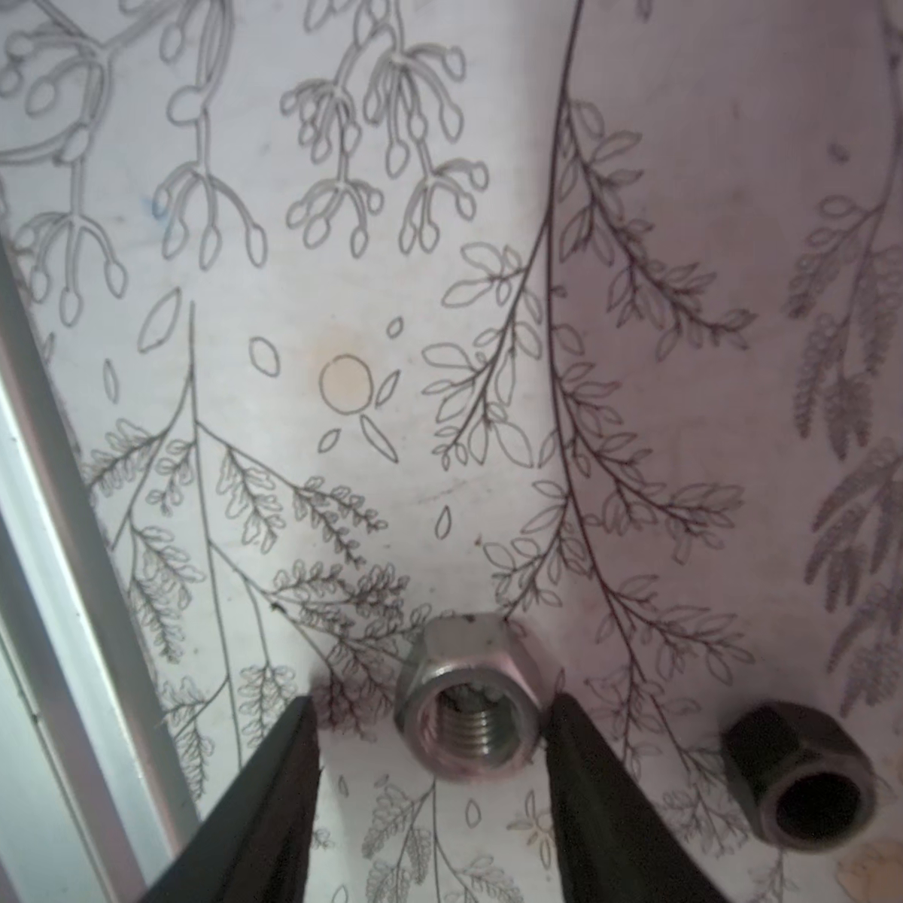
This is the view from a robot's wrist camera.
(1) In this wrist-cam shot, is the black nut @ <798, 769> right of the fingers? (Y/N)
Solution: Y
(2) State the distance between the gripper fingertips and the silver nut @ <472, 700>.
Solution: about 1.0 cm
